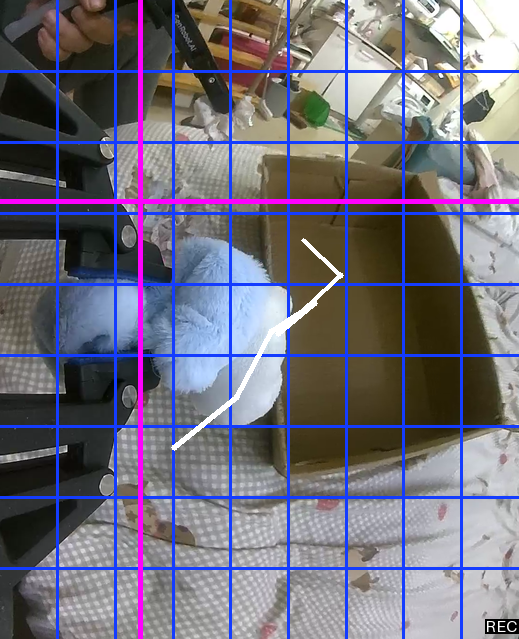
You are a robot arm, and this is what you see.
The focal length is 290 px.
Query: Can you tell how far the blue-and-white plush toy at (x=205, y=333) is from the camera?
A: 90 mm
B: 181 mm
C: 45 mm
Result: A
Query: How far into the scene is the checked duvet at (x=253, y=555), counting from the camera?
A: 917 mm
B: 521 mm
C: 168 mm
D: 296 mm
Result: C
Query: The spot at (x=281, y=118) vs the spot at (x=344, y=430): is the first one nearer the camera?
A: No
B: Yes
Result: A
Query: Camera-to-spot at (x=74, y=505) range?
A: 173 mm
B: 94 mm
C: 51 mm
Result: C
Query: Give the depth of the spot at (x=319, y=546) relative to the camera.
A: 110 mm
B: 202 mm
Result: B
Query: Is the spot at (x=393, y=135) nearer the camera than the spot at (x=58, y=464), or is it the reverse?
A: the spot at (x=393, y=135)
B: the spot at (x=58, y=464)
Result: B
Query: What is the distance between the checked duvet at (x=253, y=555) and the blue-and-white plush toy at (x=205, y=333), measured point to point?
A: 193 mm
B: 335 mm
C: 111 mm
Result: A
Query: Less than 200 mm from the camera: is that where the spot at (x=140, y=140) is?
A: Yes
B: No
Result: B
